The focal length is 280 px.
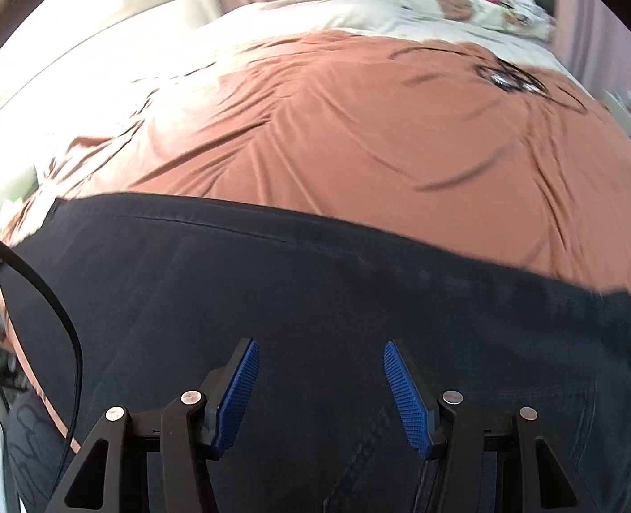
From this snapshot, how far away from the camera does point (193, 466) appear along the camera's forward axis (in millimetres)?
45

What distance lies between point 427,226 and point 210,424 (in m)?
0.281

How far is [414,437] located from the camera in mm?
69

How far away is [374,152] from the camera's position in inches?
14.43

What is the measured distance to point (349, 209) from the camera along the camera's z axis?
0.324 m

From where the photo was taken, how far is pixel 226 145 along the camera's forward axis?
1.474ft

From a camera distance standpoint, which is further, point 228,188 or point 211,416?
point 228,188

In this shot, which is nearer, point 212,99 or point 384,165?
point 384,165

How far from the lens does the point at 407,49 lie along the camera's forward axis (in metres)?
0.588

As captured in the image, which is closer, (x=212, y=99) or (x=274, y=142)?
(x=274, y=142)

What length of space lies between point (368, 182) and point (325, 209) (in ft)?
0.214

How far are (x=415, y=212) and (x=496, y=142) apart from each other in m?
0.207

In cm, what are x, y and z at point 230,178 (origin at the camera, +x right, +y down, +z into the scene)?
(-12.5, -11.7, 39.7)

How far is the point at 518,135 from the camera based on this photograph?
0.339m

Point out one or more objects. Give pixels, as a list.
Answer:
- blanket (370, 119)
- pants (325, 294)

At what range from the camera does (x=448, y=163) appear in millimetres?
331

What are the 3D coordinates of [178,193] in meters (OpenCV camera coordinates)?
(-0.218, -0.103, 0.408)

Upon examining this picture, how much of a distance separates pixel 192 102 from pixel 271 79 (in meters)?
0.212
